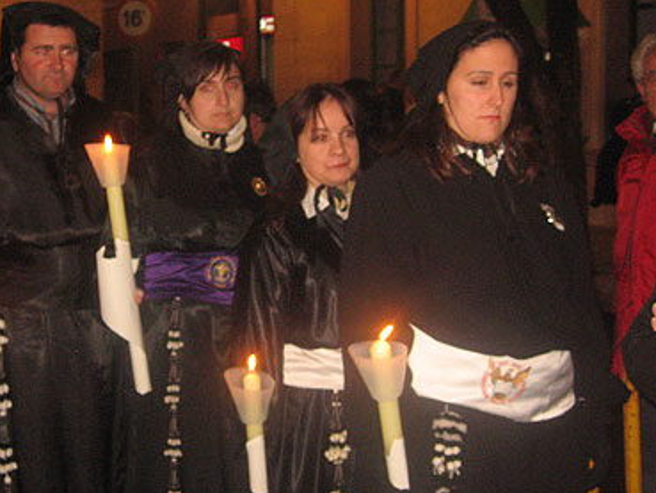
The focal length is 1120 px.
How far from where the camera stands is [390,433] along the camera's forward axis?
101 inches

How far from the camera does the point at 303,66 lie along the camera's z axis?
18.8 metres

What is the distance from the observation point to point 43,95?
4.34m

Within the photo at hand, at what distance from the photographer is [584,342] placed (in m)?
3.17

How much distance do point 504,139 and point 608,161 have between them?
705cm

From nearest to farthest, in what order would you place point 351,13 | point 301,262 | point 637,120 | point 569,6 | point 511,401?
point 511,401 < point 301,262 < point 637,120 < point 569,6 < point 351,13

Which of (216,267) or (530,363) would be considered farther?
(216,267)

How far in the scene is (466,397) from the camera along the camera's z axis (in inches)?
120

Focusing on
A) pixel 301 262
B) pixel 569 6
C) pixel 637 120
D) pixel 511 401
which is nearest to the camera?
pixel 511 401

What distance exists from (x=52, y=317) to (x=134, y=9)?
9.33m

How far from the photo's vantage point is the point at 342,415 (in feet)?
12.4

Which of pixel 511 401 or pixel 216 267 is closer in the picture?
pixel 511 401

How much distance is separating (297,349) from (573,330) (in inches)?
39.9

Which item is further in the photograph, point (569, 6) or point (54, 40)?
point (569, 6)

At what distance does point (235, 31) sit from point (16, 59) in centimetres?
2626

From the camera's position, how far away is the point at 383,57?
1737cm

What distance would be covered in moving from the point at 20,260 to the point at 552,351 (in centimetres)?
213

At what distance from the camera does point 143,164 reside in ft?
14.7

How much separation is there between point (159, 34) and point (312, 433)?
33.2 m

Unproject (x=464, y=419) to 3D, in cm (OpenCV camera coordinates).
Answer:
(37, 47, 307)

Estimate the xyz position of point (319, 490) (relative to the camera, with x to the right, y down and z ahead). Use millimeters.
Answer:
(-31, 830, 3829)

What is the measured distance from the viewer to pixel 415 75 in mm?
3224

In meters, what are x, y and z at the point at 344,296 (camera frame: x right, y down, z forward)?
(0.04, 0.14, 3.15)
